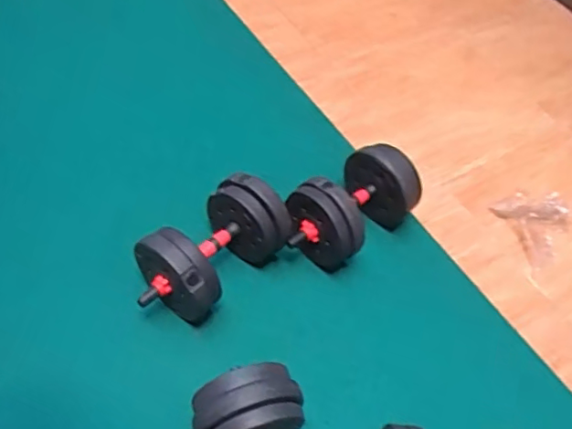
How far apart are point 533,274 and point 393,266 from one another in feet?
1.125

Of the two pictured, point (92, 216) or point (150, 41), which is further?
point (150, 41)

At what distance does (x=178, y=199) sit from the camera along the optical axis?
1.712 m

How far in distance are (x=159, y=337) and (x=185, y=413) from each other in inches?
7.61

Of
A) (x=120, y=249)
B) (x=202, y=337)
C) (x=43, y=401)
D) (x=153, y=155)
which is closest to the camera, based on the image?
(x=43, y=401)

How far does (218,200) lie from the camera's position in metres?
1.285

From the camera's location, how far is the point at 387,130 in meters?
1.665

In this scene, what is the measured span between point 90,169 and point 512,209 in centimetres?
111.8

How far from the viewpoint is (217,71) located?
1.897 metres

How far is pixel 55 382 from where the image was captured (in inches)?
46.26

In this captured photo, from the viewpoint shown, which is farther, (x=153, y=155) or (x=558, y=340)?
(x=153, y=155)

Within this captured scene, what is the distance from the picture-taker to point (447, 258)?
1.443m

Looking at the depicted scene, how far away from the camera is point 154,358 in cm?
123.5

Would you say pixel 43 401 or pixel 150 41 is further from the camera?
pixel 150 41

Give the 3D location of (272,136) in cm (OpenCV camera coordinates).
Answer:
(-3.9, -23.1, 177.4)

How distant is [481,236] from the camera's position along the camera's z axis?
59.11 inches

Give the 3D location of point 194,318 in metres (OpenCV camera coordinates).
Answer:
(-0.183, 0.207, 1.198)

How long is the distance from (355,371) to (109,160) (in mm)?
926

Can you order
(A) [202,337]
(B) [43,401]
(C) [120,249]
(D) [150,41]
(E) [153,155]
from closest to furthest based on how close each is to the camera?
(B) [43,401]
(A) [202,337]
(C) [120,249]
(E) [153,155]
(D) [150,41]

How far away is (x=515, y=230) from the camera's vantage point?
59.15 inches

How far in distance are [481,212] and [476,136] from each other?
28.9 centimetres

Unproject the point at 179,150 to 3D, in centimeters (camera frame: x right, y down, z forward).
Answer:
(-32.5, -19.6, 183.1)

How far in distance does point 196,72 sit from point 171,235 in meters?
0.923
